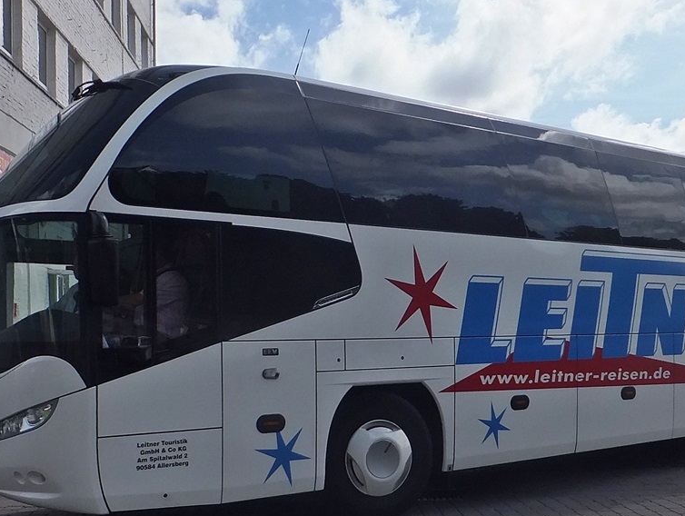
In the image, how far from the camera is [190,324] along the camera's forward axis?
7.14m

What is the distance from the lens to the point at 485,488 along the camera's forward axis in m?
9.84

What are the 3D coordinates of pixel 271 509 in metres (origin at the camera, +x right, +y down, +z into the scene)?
(-0.62, 2.20, 8.78)

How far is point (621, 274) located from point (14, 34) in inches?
489

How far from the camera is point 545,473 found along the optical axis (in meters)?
10.8

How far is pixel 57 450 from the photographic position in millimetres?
6628

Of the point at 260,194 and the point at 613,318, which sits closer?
the point at 260,194

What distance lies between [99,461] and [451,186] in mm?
3870

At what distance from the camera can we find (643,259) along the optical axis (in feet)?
34.3

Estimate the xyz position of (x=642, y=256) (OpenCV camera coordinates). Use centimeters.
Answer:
(326, -1, 1046)

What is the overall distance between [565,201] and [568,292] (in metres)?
0.93

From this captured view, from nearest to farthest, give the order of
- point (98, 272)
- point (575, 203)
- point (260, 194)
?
point (98, 272)
point (260, 194)
point (575, 203)

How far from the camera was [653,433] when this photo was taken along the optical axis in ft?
34.3

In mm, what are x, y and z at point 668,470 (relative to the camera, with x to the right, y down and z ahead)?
(3675, 2394, 10979)

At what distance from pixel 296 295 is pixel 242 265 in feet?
1.73

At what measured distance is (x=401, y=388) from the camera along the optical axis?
836 centimetres

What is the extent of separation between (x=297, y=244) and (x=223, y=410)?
4.52 ft

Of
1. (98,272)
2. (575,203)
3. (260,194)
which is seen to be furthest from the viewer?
(575,203)

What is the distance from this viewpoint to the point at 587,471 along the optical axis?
1094 cm

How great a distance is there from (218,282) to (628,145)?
18.5 ft

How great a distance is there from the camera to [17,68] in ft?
57.7

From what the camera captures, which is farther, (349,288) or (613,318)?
(613,318)

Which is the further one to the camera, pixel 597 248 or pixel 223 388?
pixel 597 248
